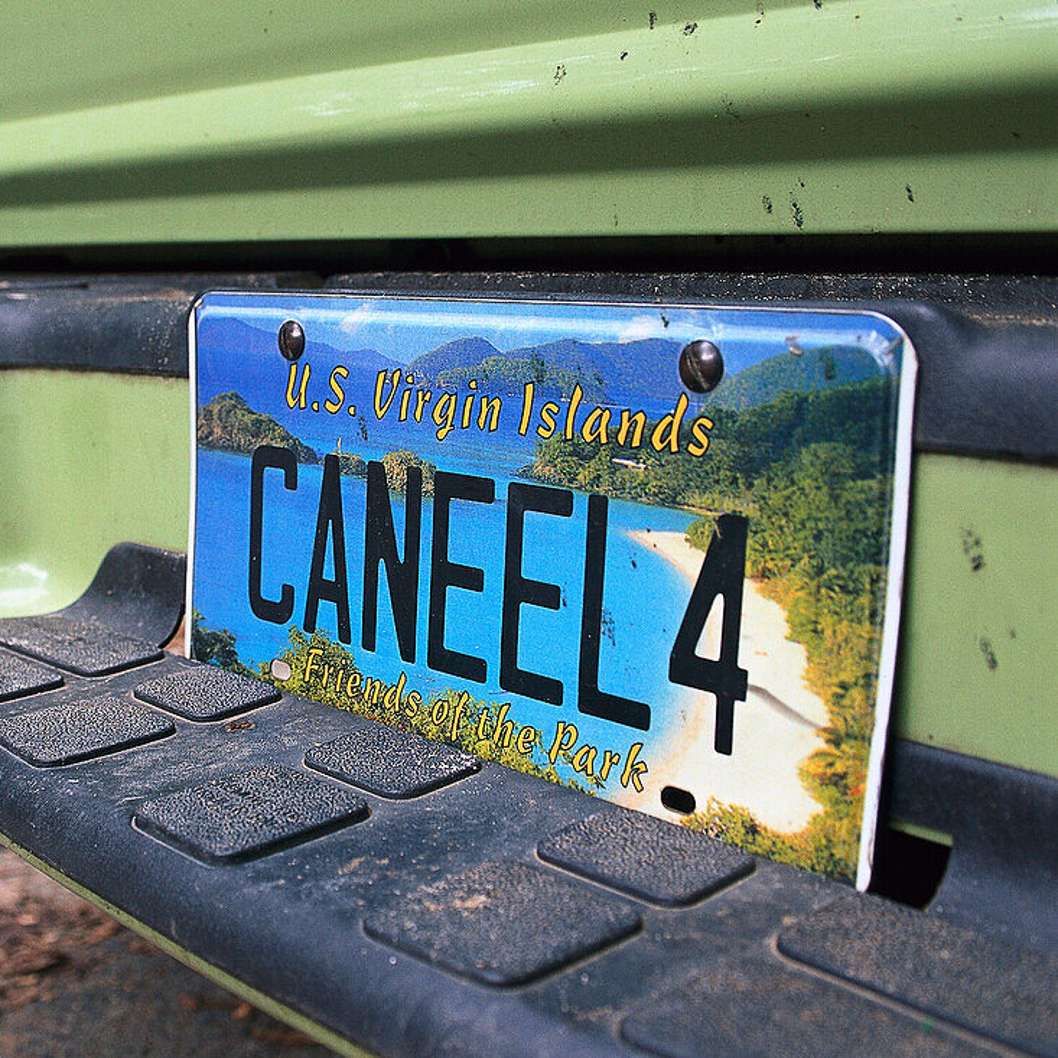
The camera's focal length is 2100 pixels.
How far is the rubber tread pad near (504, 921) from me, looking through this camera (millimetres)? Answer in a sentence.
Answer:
The rubber tread pad near (504, 921) sits about 618 millimeters away.
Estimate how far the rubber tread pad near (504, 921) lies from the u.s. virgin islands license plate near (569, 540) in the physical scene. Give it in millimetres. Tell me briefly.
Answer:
About 141 millimeters, straight-line.
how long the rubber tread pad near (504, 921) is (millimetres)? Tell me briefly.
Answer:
80 millimeters or so.
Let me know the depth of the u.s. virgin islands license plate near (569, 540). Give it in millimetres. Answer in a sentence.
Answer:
The u.s. virgin islands license plate near (569, 540) sits about 698 millimeters away.
